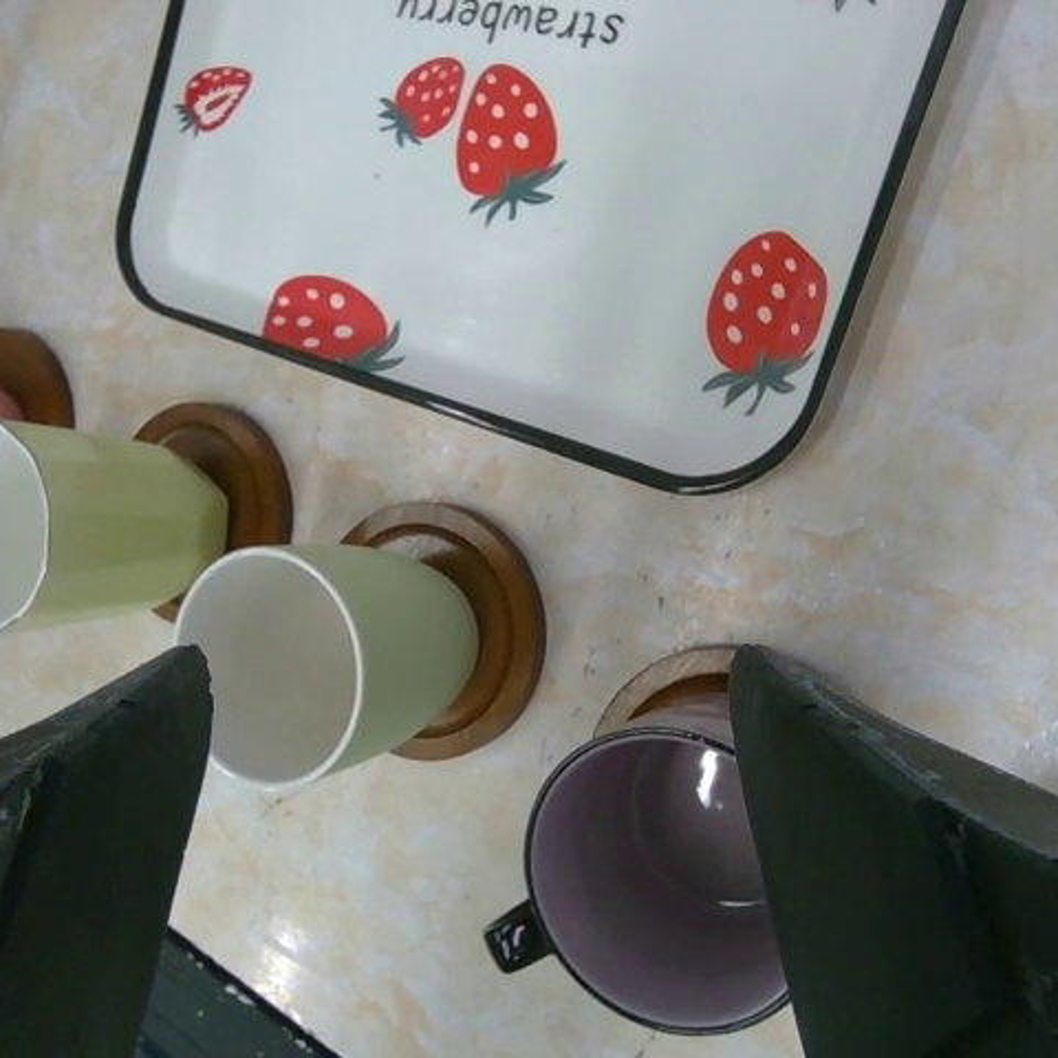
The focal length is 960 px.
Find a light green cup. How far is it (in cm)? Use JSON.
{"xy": [69, 519], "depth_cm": 35.7}
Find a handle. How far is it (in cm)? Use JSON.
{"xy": [516, 935], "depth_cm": 30.7}
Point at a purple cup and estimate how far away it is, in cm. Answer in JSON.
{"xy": [646, 913], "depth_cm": 32.4}
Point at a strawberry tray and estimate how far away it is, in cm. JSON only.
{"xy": [523, 208], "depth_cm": 39.1}
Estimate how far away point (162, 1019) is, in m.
0.491
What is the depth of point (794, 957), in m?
0.119
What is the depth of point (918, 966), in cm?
8.6
